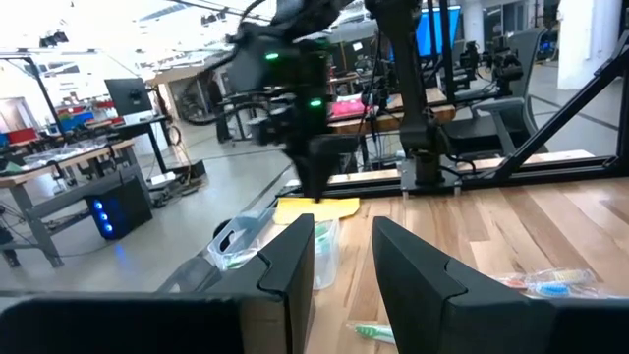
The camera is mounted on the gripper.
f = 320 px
Which one is less deep in the scene, the surface at (470, 69) or the surface at (600, 307)?
surface at (600, 307)
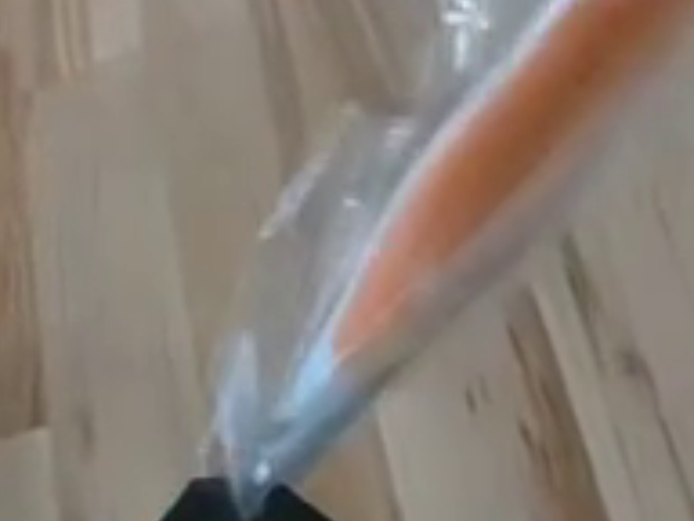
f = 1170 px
Which one is less deep in the scene, the surface at (598, 410) or the surface at (240, 74)?
surface at (598, 410)
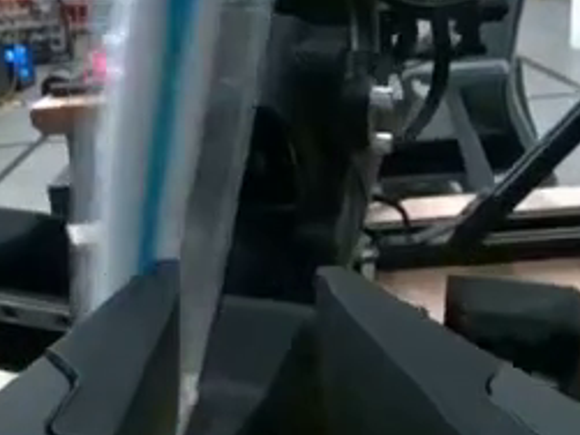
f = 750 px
Which one is less deep in the scene, the surface at (350, 301) or the surface at (234, 401)?
surface at (350, 301)
